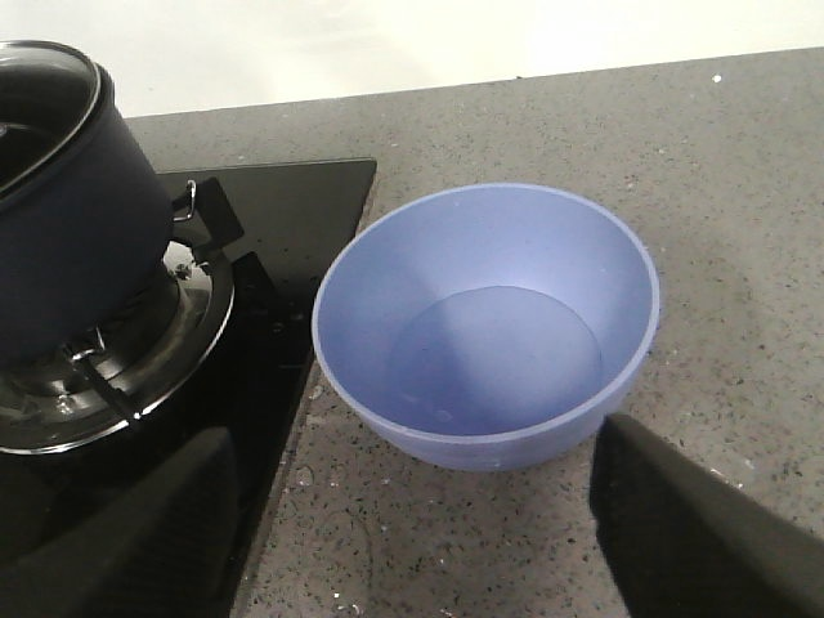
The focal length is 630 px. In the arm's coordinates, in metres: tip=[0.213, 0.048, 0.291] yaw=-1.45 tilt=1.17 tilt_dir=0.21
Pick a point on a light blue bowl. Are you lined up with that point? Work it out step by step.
Light blue bowl: at (484, 322)
Where the gripper would land if it went straight down: below the picture
Gap right in the picture ≈ 0.008 m
Gap up in the picture ≈ 0.167 m
Picture right, in the arm's axes = (cos(yaw), sin(yaw)) = (cos(-1.45), sin(-1.45)) = (0.121, -0.993)
Picture up, in the arm's axes = (-sin(yaw), cos(yaw)) = (0.993, 0.121)
Move = gap right × picture right + gap up × picture up = 0.008 × (0.121, -0.993) + 0.167 × (0.993, 0.121) = (0.167, 0.012) m
Goal = tip + move = (0.213, 0.048) + (0.167, 0.012) = (0.380, 0.060) m
Length of the move = √(0.167² + 0.012²) = 0.167 m
Lined up (within 0.02 m)? 0.167 ≥ 0.02, so no
